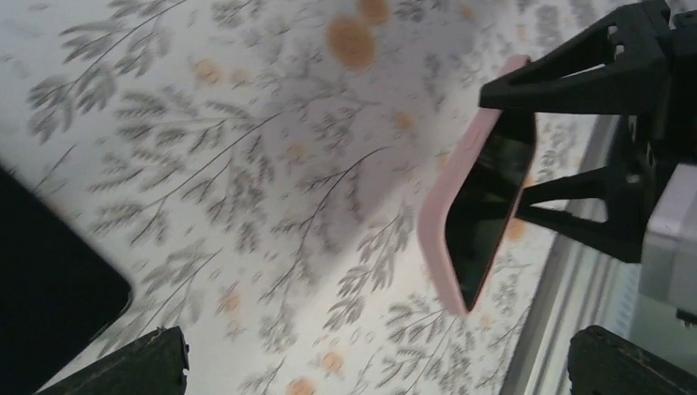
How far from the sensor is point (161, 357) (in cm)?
8.7

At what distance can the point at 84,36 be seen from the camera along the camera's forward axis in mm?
208

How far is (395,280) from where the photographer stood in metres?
0.283

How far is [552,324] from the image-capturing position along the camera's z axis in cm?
36.1

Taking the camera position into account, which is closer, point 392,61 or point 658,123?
point 658,123

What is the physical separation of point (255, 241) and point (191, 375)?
7.7 cm

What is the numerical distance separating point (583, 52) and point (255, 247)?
201 mm

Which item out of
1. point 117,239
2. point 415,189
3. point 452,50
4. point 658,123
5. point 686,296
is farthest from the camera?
point 452,50

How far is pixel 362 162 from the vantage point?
282 mm

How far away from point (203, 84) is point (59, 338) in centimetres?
14.3

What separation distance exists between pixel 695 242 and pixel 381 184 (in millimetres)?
186

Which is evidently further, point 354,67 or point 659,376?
point 354,67

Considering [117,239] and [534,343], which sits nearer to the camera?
[117,239]

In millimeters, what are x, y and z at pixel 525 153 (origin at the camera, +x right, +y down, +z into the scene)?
(111, -28, 250)

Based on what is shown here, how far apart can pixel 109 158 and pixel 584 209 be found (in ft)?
1.348

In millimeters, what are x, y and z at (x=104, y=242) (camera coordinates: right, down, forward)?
(-118, 22, 200)

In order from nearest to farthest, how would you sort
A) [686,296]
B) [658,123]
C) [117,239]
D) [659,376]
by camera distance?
[659,376], [686,296], [658,123], [117,239]

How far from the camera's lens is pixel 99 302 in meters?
0.192

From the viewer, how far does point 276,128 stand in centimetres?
25.3

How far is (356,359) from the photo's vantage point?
259 mm

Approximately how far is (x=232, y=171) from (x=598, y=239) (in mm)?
209

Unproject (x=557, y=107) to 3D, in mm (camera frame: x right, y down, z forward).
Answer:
(96, -41, 181)

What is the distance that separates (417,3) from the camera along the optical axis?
0.330m
